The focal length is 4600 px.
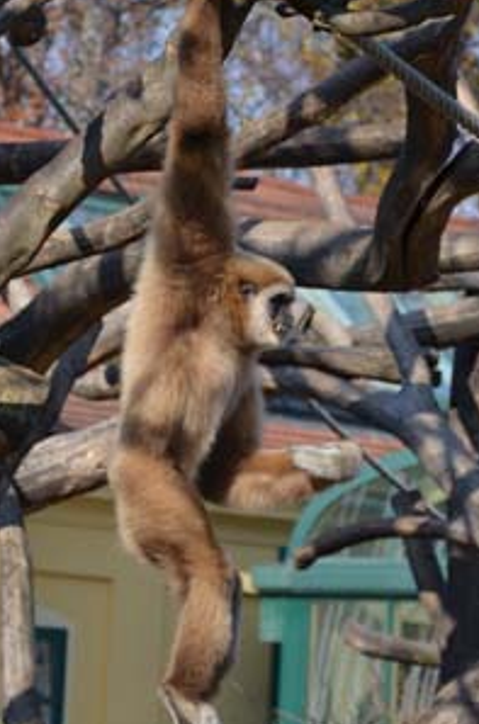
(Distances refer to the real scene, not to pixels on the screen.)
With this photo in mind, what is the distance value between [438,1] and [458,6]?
17 centimetres

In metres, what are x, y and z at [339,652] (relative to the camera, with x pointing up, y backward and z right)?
(-2.36, -37.44, 0.81)

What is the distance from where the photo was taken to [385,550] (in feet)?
124

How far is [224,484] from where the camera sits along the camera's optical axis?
12262 millimetres

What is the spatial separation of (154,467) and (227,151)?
938mm

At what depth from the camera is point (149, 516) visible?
35.9ft

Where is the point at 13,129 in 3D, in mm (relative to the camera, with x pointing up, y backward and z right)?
(2035, -40344, -1982)

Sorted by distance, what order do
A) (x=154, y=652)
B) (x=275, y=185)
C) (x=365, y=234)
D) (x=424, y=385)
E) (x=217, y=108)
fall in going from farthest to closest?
(x=275, y=185), (x=154, y=652), (x=424, y=385), (x=365, y=234), (x=217, y=108)

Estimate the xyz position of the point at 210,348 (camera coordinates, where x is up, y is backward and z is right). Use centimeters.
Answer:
(3, -1121, -7)

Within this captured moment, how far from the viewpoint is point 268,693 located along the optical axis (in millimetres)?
38170

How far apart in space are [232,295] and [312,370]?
650 centimetres

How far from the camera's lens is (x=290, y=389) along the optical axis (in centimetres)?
1761

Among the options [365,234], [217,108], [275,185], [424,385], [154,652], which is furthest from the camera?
[275,185]

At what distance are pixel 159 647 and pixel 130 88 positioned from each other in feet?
86.9

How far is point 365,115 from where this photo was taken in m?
55.9

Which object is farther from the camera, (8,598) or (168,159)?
(8,598)

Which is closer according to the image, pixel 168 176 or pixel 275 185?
pixel 168 176

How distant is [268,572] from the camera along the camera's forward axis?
3732 centimetres

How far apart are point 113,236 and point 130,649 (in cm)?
2475

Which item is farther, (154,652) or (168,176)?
(154,652)

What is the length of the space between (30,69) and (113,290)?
4.08 metres

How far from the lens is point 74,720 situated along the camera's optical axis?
36196mm

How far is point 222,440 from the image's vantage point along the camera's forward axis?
12183mm
